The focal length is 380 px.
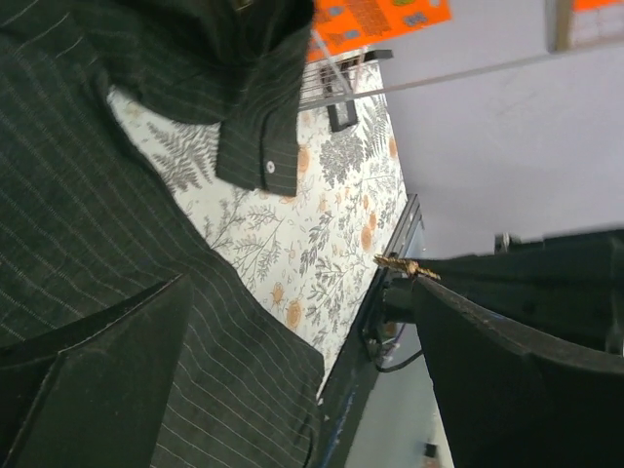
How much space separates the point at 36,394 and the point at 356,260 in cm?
50.0

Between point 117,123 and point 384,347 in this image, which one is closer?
point 117,123

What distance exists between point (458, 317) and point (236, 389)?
25.7 cm

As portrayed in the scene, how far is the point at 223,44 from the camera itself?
27.1 cm

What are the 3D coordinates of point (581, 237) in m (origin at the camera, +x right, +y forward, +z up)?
(0.166, 0.226, 0.000)

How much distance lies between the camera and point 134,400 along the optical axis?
0.099 m

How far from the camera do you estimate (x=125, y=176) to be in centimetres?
23.7

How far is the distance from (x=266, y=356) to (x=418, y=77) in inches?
21.71

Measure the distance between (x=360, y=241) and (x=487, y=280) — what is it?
1.090ft

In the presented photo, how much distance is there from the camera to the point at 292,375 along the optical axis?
38.8 cm

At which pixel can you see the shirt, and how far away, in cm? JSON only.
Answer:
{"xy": [89, 195], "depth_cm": 21.6}

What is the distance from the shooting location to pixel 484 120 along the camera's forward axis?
2.185 feet

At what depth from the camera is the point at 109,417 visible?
8.6cm

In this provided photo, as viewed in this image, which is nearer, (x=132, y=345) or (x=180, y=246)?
(x=132, y=345)

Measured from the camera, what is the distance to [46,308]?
0.193m

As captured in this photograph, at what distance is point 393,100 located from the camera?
27.71 inches

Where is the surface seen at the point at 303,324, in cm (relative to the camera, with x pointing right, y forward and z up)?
(-0.1, 42.2, -9.5)

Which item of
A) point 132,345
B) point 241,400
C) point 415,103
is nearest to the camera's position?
point 132,345
